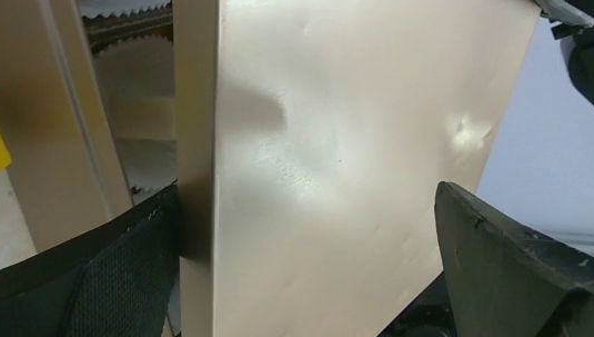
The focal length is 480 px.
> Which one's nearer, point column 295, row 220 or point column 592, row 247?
point column 295, row 220
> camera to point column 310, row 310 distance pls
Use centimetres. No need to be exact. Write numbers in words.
twenty centimetres
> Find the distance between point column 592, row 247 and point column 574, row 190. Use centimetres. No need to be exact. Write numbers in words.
twelve centimetres
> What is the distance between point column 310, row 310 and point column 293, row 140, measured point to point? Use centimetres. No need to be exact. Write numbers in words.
nine centimetres
